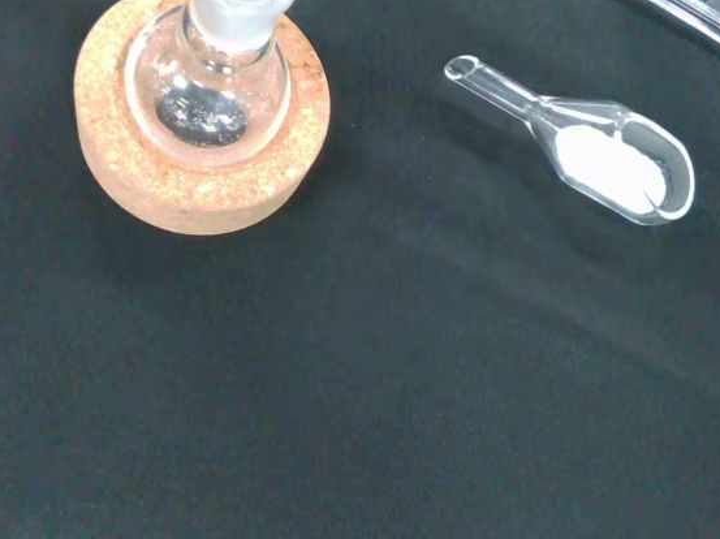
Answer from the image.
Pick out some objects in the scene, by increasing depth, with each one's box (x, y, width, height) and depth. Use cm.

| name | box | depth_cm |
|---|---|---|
| glass weighing scoop | [444, 56, 251, 169] | 30.7 |
| white powder | [556, 125, 111, 90] | 31.0 |

